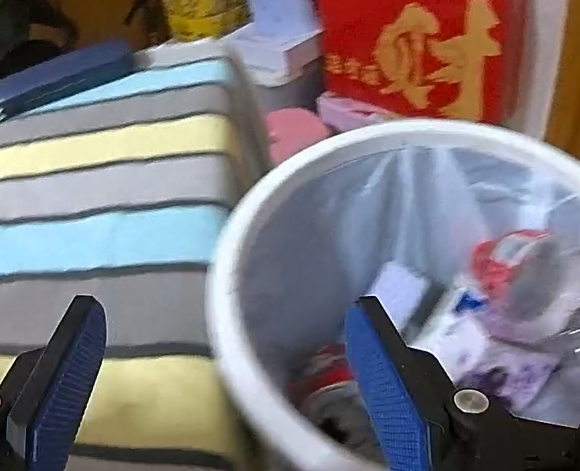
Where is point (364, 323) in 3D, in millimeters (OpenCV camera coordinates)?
(17, 20, 109)

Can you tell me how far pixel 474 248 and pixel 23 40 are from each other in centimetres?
93.4

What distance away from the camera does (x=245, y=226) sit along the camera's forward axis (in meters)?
0.249

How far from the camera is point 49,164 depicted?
0.327 metres

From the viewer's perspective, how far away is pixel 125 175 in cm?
30.7

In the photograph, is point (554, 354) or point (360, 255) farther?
point (360, 255)

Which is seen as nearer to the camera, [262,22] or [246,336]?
[246,336]

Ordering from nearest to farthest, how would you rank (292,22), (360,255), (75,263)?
(75,263), (360,255), (292,22)

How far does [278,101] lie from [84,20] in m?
0.504

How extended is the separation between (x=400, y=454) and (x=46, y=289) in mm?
219

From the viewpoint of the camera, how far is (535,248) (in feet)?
0.797

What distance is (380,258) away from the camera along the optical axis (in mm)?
332

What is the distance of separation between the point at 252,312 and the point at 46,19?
3.002 feet

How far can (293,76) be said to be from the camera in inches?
37.89

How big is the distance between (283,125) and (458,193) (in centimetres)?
65.4

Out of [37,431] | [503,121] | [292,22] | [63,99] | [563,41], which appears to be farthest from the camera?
[292,22]

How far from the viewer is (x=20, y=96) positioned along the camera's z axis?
38.4cm

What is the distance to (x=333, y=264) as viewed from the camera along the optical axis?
315mm

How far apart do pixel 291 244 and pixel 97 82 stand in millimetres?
261

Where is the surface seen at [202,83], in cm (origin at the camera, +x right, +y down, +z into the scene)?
(-7.3, -12.9, 39.2)

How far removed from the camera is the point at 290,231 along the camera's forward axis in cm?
28.4

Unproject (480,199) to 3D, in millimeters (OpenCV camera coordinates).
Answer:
(132, -22, 316)

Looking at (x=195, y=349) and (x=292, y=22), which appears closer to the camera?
(x=195, y=349)
